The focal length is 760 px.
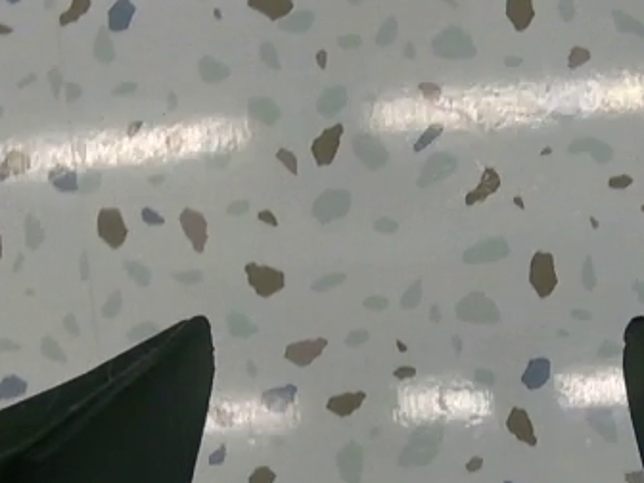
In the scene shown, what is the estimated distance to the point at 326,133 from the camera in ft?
1.141

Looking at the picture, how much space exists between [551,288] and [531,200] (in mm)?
41

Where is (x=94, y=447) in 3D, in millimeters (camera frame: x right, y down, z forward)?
(-29, 27, 101)

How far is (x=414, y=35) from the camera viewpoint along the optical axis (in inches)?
13.23

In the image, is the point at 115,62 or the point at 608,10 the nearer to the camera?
the point at 608,10

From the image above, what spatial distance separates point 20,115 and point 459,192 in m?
0.211

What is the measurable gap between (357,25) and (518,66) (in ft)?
0.245

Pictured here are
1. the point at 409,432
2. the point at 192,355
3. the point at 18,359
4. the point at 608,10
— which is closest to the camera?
the point at 192,355

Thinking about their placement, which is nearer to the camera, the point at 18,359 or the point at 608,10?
the point at 608,10

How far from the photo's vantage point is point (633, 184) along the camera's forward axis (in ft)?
1.050

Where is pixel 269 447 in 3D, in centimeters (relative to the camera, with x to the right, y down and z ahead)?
(-2.4, 9.8, 36.4)

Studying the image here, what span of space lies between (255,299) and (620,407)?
0.574 ft

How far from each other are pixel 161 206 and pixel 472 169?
0.146 metres

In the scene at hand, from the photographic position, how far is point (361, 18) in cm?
34.1

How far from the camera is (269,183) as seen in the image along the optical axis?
35.5 centimetres

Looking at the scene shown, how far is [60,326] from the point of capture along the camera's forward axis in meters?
0.382

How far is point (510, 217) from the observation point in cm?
33.2

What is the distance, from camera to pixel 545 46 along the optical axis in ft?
1.064

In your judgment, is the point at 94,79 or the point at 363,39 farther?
the point at 94,79

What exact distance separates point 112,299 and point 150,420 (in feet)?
0.868

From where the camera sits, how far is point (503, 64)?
329mm

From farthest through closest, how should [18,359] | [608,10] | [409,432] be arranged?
[18,359] → [409,432] → [608,10]

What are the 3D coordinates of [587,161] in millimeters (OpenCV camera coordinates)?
(118, -36, 324)
